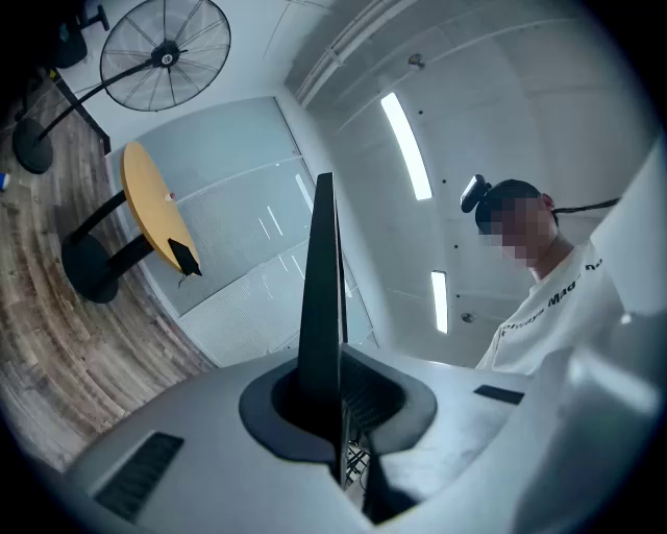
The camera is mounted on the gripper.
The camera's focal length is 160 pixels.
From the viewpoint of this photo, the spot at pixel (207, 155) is 131cm away.
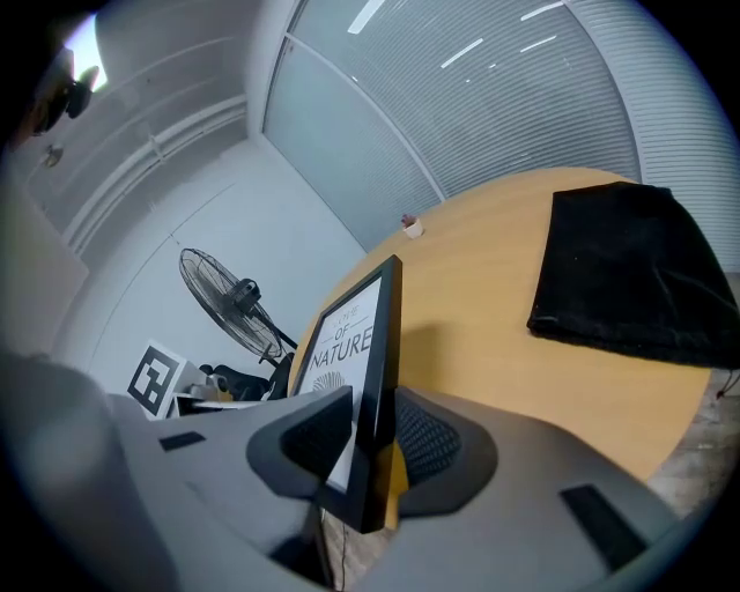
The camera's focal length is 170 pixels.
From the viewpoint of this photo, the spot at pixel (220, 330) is 136cm away.
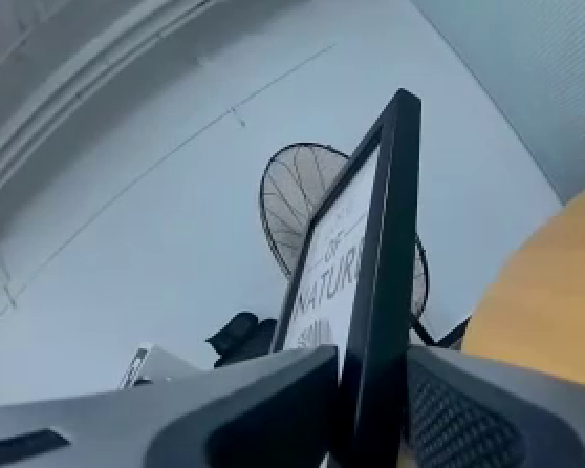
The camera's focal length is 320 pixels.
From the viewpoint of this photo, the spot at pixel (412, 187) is 13cm away.
